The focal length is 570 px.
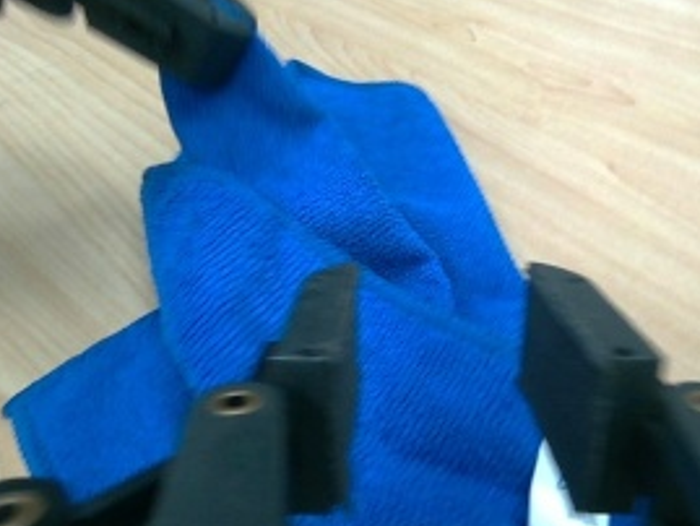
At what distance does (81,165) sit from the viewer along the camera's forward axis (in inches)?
10.82

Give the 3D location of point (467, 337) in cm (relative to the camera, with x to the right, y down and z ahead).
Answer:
(3.5, 2.2, 16.3)

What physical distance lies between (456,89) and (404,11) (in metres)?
0.10

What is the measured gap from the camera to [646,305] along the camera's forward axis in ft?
0.61

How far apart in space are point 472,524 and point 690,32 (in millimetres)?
304

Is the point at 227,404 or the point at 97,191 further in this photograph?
the point at 97,191

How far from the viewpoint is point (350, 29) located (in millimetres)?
342

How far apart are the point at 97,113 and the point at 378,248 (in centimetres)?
19.6

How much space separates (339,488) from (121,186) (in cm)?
21.8

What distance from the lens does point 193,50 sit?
6.53 inches

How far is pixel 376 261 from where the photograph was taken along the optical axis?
0.19m

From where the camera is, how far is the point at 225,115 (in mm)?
189

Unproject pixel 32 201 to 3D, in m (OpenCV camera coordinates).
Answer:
(-0.139, -0.027, 0.260)

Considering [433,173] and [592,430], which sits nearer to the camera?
[592,430]

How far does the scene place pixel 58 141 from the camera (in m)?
0.29

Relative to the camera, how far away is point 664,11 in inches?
12.75

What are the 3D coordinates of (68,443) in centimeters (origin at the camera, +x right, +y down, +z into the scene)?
(-8.2, 5.3, 17.2)

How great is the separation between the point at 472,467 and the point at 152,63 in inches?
5.75

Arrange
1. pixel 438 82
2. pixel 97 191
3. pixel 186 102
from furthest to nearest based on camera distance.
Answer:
pixel 438 82, pixel 97 191, pixel 186 102

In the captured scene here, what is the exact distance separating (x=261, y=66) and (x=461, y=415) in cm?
12.0

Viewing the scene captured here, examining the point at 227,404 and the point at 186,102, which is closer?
the point at 227,404

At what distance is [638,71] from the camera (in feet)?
0.93

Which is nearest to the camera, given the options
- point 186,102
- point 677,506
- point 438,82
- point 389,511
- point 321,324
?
point 677,506
